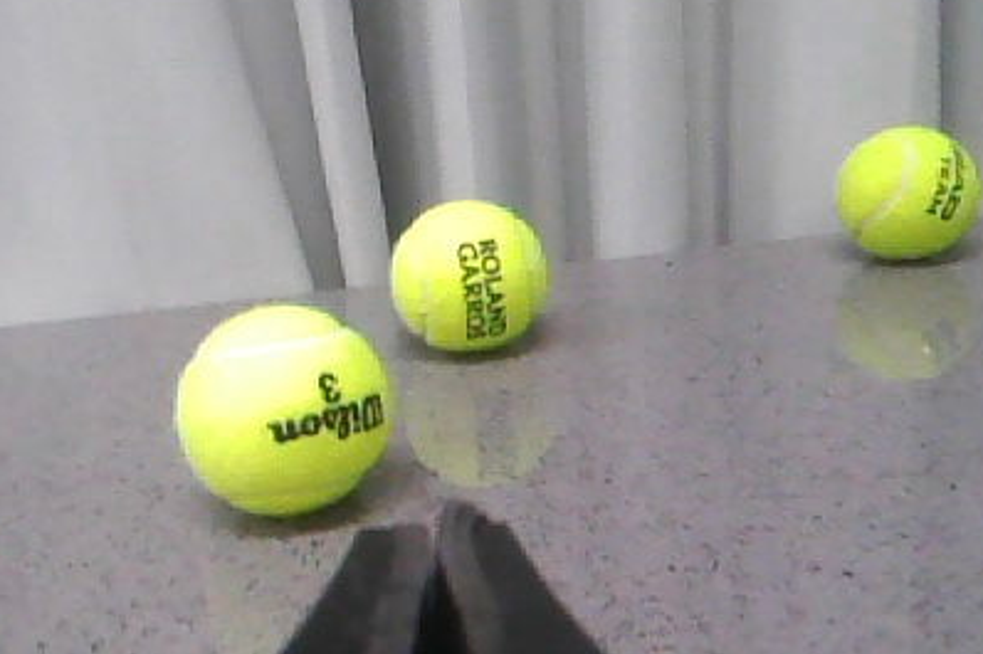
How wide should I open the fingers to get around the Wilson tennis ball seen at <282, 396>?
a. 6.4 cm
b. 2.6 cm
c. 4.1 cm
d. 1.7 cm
a
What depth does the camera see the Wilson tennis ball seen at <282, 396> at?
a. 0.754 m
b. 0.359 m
b
